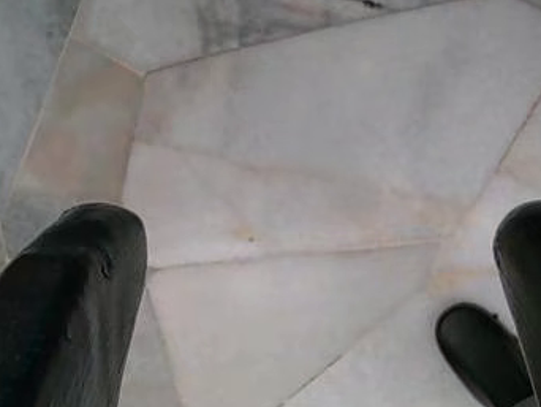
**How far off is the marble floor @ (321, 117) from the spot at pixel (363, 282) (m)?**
~0.180 m

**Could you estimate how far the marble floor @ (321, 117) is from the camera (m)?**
~0.690 m

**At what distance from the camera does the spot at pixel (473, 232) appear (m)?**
~0.651 m

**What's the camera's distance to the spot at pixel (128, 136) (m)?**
~0.742 m

